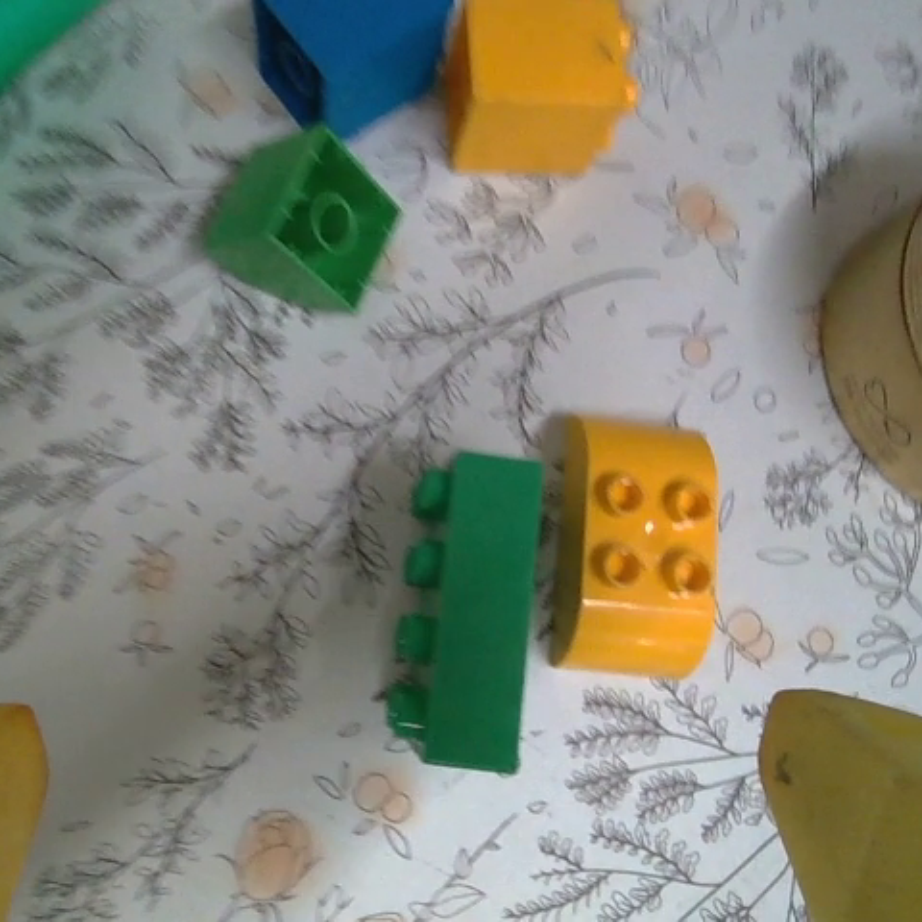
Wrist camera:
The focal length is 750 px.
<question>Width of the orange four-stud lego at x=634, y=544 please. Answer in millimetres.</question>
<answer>35 millimetres.</answer>
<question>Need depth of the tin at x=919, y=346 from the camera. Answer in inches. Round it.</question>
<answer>7 inches.</answer>
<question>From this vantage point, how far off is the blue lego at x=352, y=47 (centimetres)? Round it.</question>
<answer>18 centimetres.</answer>
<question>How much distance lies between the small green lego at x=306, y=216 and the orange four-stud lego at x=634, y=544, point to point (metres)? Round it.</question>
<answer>0.11 metres.</answer>
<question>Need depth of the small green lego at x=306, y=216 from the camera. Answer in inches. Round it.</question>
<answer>7 inches.</answer>
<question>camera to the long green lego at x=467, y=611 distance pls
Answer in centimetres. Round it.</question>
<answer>15 centimetres.</answer>
